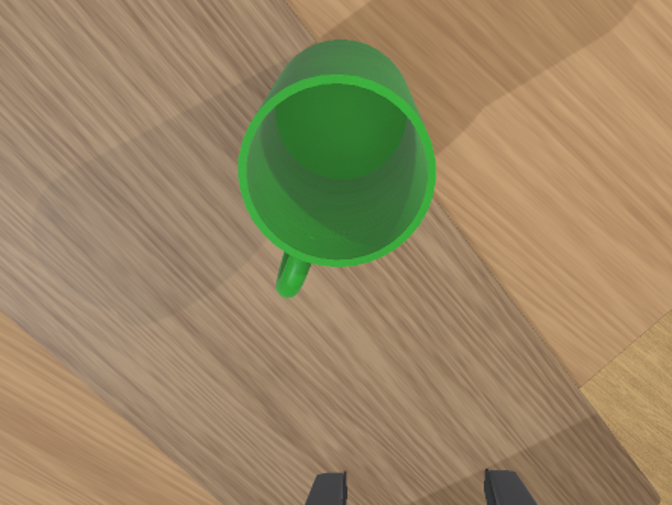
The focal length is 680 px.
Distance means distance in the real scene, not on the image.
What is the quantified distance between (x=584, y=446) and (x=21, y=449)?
14.19 inches

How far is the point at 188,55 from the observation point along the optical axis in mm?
335

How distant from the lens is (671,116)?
34.3cm

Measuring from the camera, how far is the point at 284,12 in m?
0.327

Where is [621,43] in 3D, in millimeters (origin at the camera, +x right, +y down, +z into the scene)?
(138, -101, 330)

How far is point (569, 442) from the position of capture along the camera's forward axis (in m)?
0.421

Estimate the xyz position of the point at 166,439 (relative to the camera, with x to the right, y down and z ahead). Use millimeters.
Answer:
(-107, 118, 427)

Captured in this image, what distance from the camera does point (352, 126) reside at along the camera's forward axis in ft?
1.125

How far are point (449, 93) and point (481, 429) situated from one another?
20.9cm

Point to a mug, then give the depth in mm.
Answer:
(336, 161), 350 mm

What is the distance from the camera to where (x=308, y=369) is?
404 mm

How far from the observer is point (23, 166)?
0.359 m

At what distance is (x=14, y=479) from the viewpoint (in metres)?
0.445
